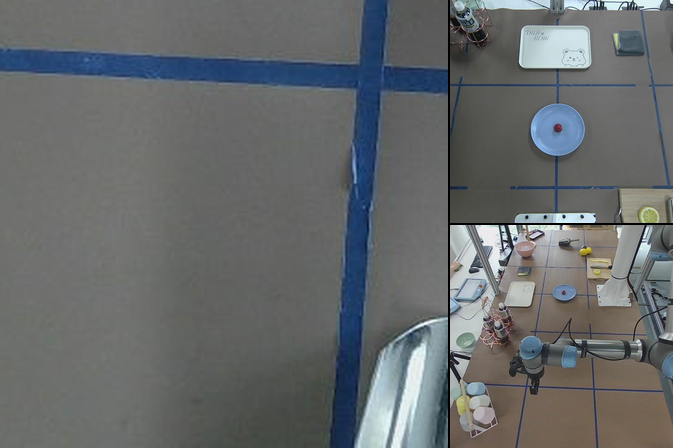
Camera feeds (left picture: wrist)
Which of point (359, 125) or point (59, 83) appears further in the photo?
point (59, 83)

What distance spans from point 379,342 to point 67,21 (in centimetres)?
19.2

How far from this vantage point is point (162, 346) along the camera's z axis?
367 mm

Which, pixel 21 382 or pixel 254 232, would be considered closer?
pixel 254 232

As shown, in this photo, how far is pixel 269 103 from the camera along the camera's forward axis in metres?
0.353

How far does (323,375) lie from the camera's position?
13.64 inches

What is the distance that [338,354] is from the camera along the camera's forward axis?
34.5 cm

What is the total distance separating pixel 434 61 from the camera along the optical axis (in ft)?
1.093

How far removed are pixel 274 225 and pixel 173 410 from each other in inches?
3.48

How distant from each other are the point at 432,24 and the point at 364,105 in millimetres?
43

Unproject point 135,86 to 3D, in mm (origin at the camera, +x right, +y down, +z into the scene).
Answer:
(-37, -58, 371)

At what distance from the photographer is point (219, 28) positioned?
0.360 metres

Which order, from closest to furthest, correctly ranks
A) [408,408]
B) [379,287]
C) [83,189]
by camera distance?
[408,408]
[379,287]
[83,189]

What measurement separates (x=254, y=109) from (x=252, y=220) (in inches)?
1.84

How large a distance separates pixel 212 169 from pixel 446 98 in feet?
0.335

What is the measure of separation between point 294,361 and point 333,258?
0.045 meters

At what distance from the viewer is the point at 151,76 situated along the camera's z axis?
1.210 ft

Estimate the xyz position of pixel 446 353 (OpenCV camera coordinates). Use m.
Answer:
(0.085, 0.050, 0.319)

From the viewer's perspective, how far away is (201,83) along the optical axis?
36.2cm

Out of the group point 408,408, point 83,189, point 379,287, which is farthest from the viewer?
point 83,189

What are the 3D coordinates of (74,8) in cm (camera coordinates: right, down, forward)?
(-6.4, -9.3, 37.9)

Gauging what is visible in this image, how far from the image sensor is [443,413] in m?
0.314

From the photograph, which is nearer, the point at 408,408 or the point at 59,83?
the point at 408,408
